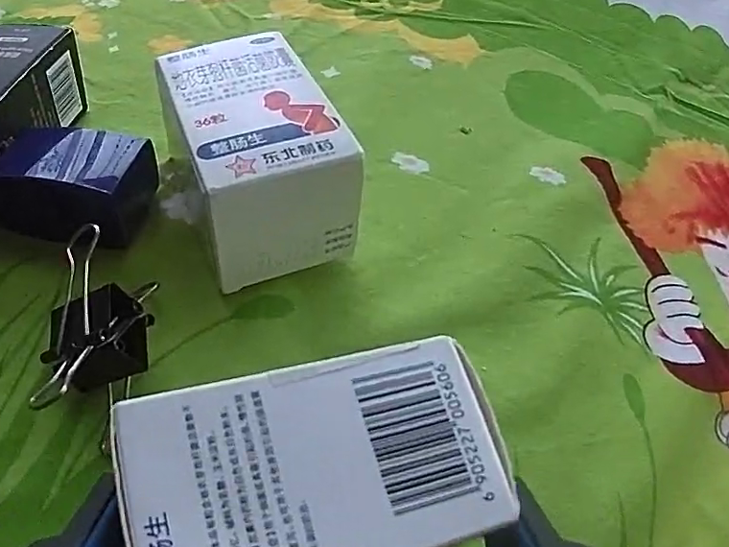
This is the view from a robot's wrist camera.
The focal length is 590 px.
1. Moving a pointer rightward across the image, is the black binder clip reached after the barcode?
no
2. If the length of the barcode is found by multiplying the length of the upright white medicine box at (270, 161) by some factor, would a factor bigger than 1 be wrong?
yes
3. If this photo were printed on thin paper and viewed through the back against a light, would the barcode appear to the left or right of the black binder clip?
left
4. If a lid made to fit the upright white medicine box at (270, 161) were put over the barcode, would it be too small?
no
